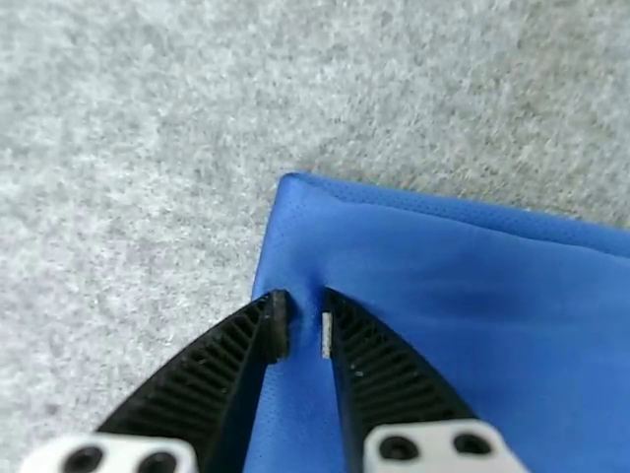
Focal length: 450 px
Q1. is the blue shirt seen at <443, 297> further away than 0.3 meters from cam
(A) No
(B) Yes
A1. (A)

Q2. What's the camera's distance to the point at <35, 425>?
(A) 0.07 meters
(B) 0.29 meters
(C) 0.14 meters
(D) 0.61 meters
A2. (C)

Q3. When you look at this photo, can you tell me which of the two, the point at <302, 134> or the point at <203, 407>, is positioned farther away from the camera that took it?
(A) the point at <203, 407>
(B) the point at <302, 134>
A3. (B)

Q4. depth of the point at <23, 168>
(A) 0.12 meters
(B) 1.00 meters
(C) 0.24 meters
(D) 0.49 meters
A4. (A)

Q5. Let me know the depth of the point at <34, 82>.
(A) 0.11 meters
(B) 0.19 meters
(C) 0.06 meters
(D) 0.04 meters
A5. (A)

Q6. Please give distance of the point at <302, 134> from the blue shirt seen at <443, 297>.
(A) 0.08 meters
(B) 0.06 meters
A6. (B)

Q7. In this picture, how far from the camera is the point at <290, 213>?
(A) 0.07 meters
(B) 0.12 meters
(C) 0.05 meters
(D) 0.03 meters
A7. (B)

Q8. Checking: how far is the point at <133, 79> from my camera right now?
(A) 0.11 meters
(B) 0.23 meters
(C) 0.05 meters
A8. (A)

